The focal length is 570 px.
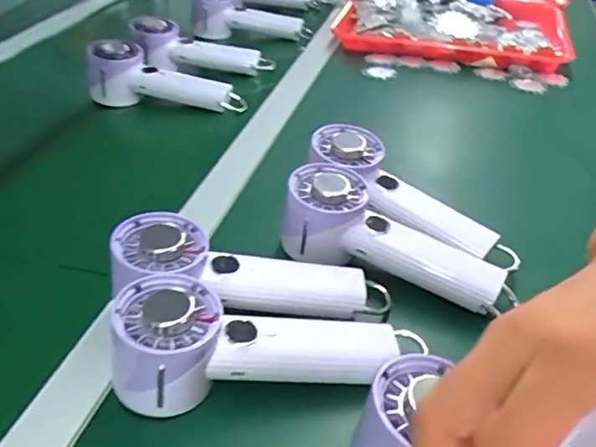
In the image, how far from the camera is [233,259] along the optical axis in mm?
403

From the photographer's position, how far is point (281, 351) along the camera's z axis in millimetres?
355

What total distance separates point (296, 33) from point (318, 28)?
0.038 m

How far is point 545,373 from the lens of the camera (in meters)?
0.193

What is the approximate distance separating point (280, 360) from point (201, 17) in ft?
2.186

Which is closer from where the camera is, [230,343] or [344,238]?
[230,343]

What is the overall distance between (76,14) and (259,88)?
38.8cm

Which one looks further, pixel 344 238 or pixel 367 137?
pixel 367 137

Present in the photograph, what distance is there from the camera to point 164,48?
0.742m

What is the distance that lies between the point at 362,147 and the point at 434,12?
1.516ft

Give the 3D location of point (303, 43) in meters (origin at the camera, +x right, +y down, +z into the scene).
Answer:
(0.008, -0.282, 0.888)

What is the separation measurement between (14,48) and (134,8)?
0.413 metres

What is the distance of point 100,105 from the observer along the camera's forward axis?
68.1 cm

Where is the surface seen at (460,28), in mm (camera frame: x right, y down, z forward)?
(233, -278, 814)

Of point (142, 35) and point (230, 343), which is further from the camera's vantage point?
point (142, 35)

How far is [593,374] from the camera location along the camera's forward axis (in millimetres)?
192

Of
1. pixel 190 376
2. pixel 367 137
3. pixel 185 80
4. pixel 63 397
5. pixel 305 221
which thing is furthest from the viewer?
pixel 185 80

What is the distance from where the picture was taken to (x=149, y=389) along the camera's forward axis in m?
0.330

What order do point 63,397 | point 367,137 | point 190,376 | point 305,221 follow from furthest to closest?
1. point 367,137
2. point 305,221
3. point 63,397
4. point 190,376

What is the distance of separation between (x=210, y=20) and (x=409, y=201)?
0.535 metres

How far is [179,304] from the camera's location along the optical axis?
0.337m

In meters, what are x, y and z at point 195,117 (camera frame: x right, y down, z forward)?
(-0.124, -0.128, 0.690)

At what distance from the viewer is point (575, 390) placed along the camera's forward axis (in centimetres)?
18.9
